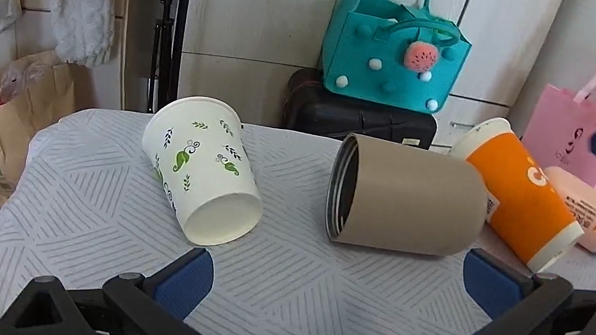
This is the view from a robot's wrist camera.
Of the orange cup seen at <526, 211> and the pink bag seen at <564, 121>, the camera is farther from the pink bag.
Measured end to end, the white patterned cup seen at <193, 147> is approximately 10.0 centimeters.
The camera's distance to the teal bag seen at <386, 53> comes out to 78.5 centimeters.
